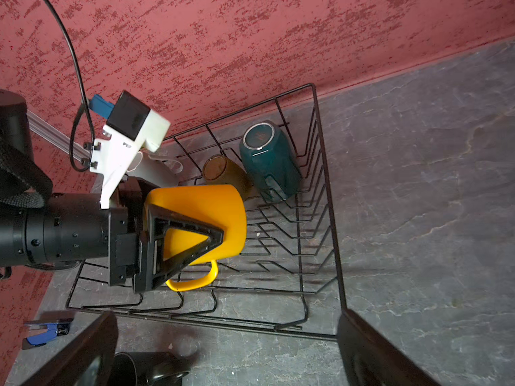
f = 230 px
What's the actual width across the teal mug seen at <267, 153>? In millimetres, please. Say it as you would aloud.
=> seventy-six millimetres
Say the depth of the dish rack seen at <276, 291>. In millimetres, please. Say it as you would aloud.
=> three hundred fifty-two millimetres
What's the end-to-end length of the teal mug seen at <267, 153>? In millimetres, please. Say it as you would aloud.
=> one hundred twenty-five millimetres
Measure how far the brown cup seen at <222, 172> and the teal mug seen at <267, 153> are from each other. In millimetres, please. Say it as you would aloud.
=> ninety-three millimetres
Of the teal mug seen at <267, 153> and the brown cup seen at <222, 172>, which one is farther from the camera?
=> the brown cup
